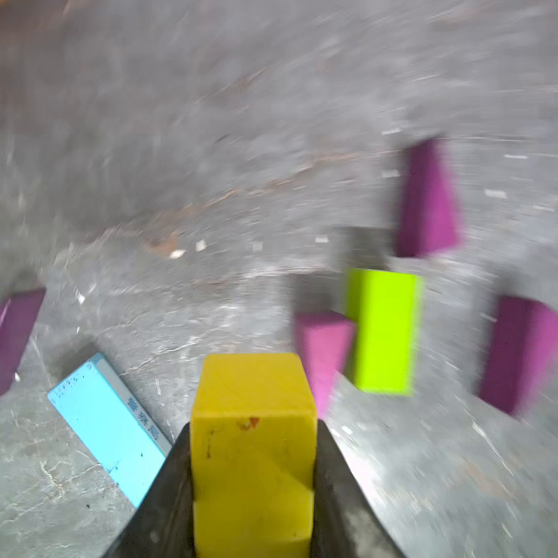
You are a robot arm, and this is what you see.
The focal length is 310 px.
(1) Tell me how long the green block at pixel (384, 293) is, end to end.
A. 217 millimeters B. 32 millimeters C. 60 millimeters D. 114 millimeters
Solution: C.
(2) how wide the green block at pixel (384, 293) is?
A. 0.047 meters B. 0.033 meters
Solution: B.
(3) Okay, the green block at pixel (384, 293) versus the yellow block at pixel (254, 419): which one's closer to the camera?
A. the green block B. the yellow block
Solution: B.
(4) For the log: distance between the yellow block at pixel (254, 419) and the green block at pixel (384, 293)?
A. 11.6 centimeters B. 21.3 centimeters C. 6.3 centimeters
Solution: A.
